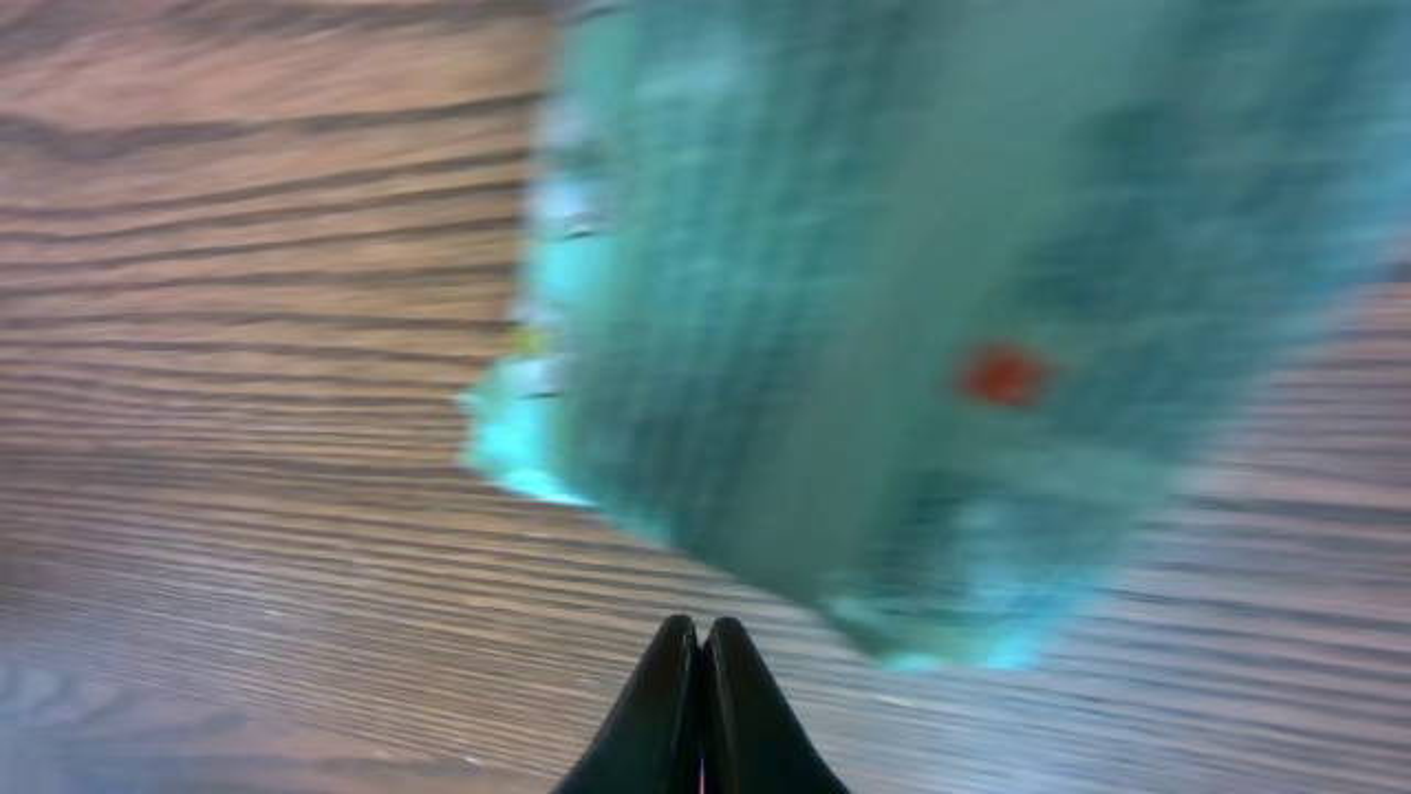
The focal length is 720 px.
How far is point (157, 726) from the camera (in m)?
0.229
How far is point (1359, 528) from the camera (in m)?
0.081
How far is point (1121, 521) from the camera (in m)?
0.089
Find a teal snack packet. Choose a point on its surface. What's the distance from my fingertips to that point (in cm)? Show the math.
Where the fingertips would meet: pixel (697, 656), depth ≈ 9.5 cm
Teal snack packet: pixel (927, 331), depth ≈ 8.4 cm
Forward = object depth − fingertip depth = 8.4 − 9.5 = -1.1 cm
Right of the fingertips ≈ 2.7 cm
Down from the fingertips ≈ -4.2 cm
Distance = √(forward² + right² + down²) = √((-1.1)² + 2.7² + (-4.2)²) = 5.1 cm
